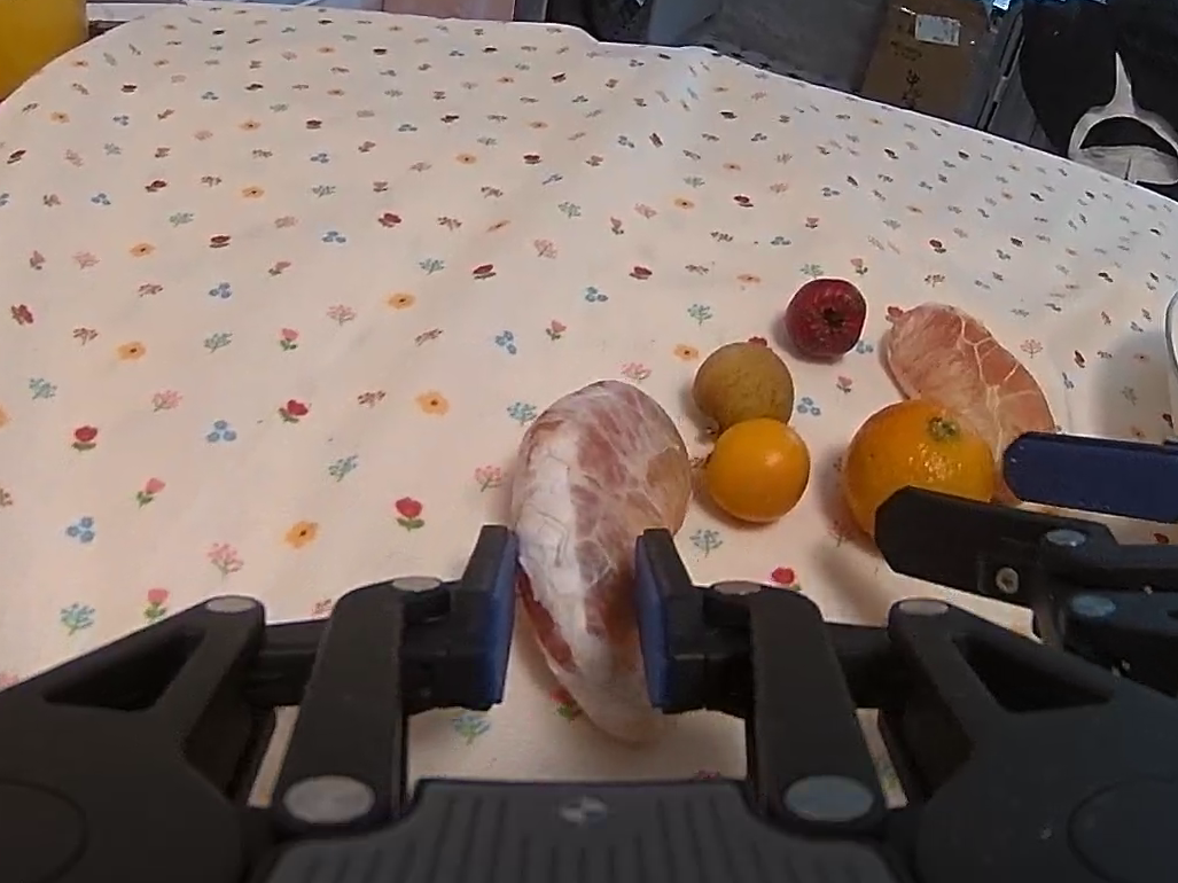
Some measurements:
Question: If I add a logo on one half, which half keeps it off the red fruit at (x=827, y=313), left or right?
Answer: left

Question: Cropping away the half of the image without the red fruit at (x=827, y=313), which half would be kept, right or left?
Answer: right

